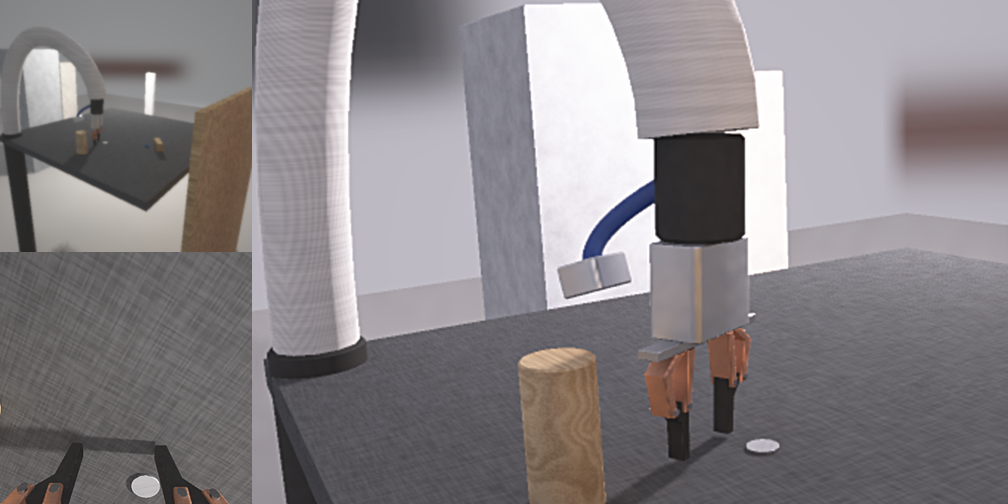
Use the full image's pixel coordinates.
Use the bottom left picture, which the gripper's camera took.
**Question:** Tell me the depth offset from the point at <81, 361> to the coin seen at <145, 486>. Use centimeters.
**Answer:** 2.3 centimetres

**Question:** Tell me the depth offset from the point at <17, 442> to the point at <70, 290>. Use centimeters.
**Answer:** -2.9 centimetres

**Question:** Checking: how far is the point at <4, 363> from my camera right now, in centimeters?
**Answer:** 10.1 centimetres

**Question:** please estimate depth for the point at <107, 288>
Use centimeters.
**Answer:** 8.9 centimetres

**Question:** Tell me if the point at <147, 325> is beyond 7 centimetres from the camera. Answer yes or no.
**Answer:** Yes

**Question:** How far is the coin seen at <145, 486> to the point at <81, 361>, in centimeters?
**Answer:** 10.5 centimetres

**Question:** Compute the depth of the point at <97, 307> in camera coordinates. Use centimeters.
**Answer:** 9.1 centimetres

